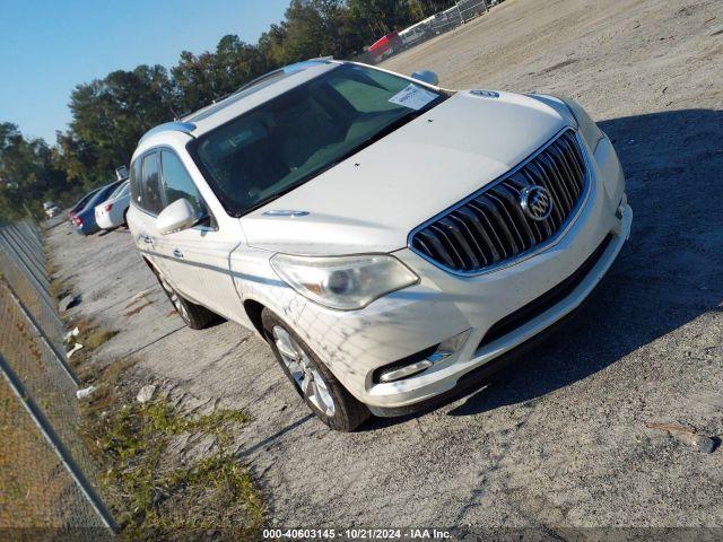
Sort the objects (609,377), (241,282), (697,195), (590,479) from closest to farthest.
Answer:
(590,479) → (609,377) → (241,282) → (697,195)

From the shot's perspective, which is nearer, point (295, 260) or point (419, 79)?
point (295, 260)

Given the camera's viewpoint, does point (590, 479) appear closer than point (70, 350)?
Yes

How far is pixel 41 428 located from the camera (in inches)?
172

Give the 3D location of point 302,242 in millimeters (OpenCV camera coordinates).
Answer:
(-317, -154, 3691)

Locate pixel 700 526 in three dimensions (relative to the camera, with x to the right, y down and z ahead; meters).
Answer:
(1.23, 0.93, 2.51)

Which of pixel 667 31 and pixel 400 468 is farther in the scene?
pixel 667 31

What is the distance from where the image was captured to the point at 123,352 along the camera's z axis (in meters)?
8.34

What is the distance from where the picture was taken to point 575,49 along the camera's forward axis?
12234 mm

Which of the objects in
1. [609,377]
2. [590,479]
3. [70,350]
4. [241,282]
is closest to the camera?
[590,479]

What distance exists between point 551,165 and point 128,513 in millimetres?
3428

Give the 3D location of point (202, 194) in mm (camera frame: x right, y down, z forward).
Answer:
(-1060, -509, 4613)

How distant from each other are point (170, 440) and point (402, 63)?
29.2 metres

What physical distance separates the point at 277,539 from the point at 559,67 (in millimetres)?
9817

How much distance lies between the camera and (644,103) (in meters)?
7.45

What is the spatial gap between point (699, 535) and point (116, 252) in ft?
59.6

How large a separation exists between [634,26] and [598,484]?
10.6 m

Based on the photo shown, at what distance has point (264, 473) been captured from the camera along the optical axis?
4.18 meters

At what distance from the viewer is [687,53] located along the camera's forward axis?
8289 millimetres

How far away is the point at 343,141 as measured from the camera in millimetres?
4676

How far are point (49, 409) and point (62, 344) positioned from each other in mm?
3849

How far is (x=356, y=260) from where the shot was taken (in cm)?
342

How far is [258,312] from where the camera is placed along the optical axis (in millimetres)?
4316
